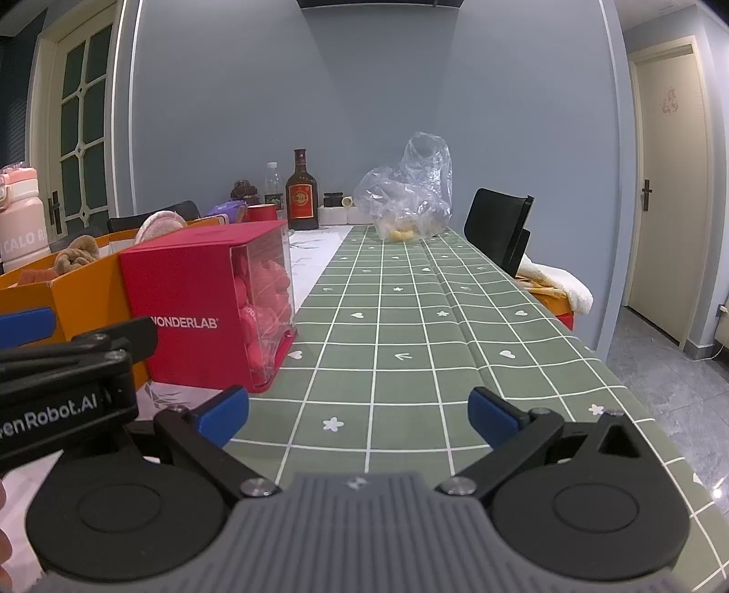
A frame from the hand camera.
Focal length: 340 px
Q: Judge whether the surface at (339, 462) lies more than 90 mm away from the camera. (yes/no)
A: yes
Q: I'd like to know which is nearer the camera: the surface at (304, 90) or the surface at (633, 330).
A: the surface at (304, 90)
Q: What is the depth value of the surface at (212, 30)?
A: 887 mm
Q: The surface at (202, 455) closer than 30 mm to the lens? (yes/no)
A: no
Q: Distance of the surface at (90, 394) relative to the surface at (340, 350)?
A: 244 mm
